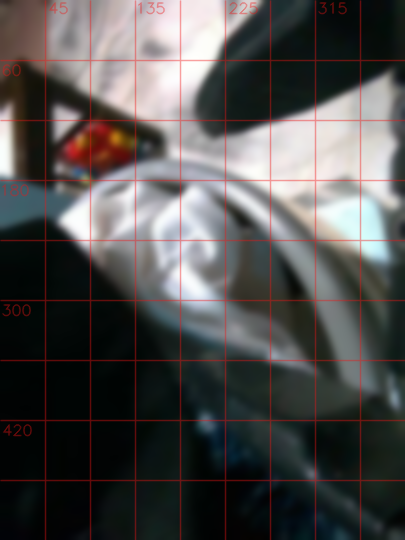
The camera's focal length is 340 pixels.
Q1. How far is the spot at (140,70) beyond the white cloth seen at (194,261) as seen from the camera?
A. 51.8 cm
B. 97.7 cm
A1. B. 97.7 cm

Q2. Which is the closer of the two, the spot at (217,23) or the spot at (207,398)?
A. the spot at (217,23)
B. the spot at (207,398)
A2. B. the spot at (207,398)

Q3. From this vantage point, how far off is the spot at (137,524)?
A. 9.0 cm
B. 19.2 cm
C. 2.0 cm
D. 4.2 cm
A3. A. 9.0 cm

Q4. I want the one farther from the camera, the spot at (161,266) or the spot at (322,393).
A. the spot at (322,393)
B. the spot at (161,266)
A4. B. the spot at (161,266)

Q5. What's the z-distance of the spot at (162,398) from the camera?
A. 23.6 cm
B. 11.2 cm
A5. B. 11.2 cm

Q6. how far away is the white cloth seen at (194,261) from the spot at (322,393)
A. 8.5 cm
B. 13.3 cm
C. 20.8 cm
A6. A. 8.5 cm

